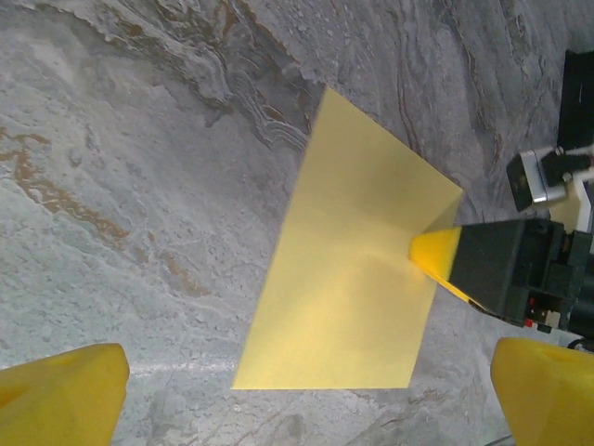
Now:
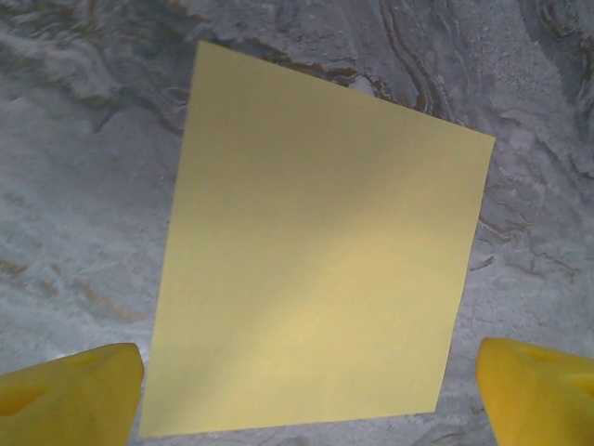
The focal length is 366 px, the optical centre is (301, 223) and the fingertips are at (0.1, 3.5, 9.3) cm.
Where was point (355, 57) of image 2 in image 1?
[378, 113]
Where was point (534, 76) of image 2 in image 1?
[470, 152]
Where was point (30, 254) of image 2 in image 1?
[134, 221]
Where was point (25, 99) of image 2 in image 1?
[163, 88]
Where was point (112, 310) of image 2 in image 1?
[186, 283]
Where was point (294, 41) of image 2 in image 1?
[346, 92]
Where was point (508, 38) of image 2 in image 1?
[460, 123]
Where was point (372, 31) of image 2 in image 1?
[391, 97]
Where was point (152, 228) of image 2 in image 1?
[230, 215]
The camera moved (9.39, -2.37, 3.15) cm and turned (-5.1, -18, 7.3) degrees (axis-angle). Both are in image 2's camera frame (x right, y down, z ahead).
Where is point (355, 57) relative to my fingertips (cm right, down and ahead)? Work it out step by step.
Match in image 1: (378, 113)
Lens distortion: small
Corrected for the turn = (378, 113) rotated by (5.1, 18, -7.3) degrees = (496, 41)
Disparity in x = 496 - 355 = 141 px
Pixels from centre = 496 - 301 = 195 px
Depth = (focal length × move right - pixels from centre × move ahead) / disparity = (366 × 9.39 - 195 × 3.15) / 141 = (3436.74 - 614.25) / 141 = 2822.49 / 141 = 20.0 cm
Right of the camera = (x - centre x) × depth / focal length = (355 - 301) × 20.0 / 366 = 3.0 cm
Down from the camera = (y - centre y) × depth / focal length = (57 - 223) × 20.0 / 366 = -9.1 cm
From the fingertips = (right, down, depth) - fingertips = (3.0, -9.1, 20.0) - (0.1, 3.5, 9.3) = (2.9, -12.6, 10.7) cm
Would the fingertips close on that exact spot? no
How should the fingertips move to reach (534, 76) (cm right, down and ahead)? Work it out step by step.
Match in image 1: (470, 152)
Lens distortion: small
Corrected for the turn = (470, 152) rotated by (5.1, 18, -7.3) degrees = (631, 61)
Disparity in x = 631 - 534 = 97 px
Pixels from centre = 631 - 301 = 330 px
Depth = (focal length × move right - pixels from centre × move ahead) / disparity = (366 × 9.39 - 330 × 3.15) / 97 = (3436.74 - 1039.5) / 97 = 2397.24 / 97 = 24.7 cm
Right of the camera ≈ 16.0 cm
Down from the camera ≈ -10.1 cm
From the fingertips = (right, down, depth) - fingertips = (16.0, -10.1, 24.7) - (0.1, 3.5, 9.3) = (15.9, -13.6, 15.4) cm
Would the fingertips close on that exact spot? no
